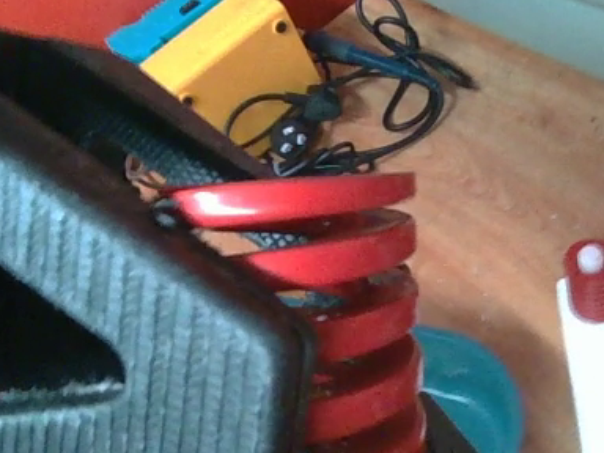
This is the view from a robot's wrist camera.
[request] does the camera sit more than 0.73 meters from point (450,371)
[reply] no
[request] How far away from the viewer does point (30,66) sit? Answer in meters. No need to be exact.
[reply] That's 0.11 meters.
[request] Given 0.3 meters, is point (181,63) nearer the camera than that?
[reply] no
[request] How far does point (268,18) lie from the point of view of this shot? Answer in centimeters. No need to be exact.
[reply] Approximately 52 centimeters.
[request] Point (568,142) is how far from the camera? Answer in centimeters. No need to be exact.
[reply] It's 48 centimeters away.
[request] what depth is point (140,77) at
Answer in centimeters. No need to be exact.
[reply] About 11 centimeters.
